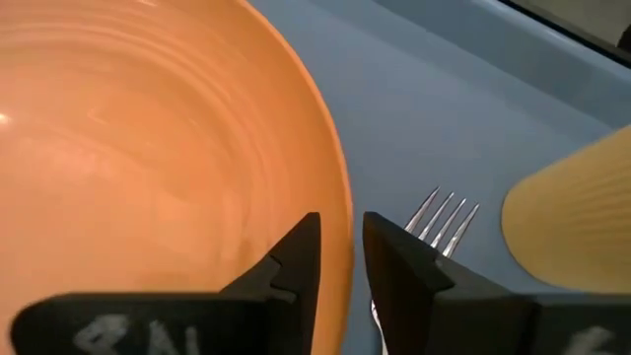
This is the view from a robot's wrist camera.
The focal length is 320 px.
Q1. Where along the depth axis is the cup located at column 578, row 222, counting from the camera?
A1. 12.0 cm

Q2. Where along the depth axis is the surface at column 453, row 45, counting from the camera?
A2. 18.1 cm

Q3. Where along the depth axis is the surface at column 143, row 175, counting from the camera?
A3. 13.4 cm

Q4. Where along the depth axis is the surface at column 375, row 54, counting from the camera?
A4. 17.5 cm

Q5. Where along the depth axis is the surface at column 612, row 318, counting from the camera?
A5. 3.3 cm

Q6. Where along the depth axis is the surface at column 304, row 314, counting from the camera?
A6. 7.1 cm

